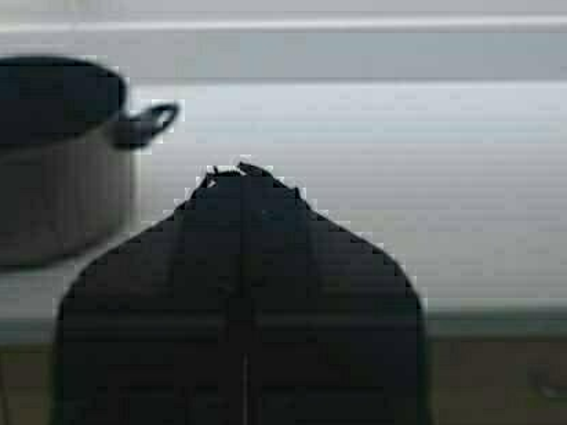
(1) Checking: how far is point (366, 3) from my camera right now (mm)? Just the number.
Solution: 1124
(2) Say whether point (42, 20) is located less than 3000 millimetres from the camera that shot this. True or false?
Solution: True
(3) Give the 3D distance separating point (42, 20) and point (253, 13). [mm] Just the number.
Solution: 277
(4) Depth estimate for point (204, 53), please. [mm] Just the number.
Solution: 1147
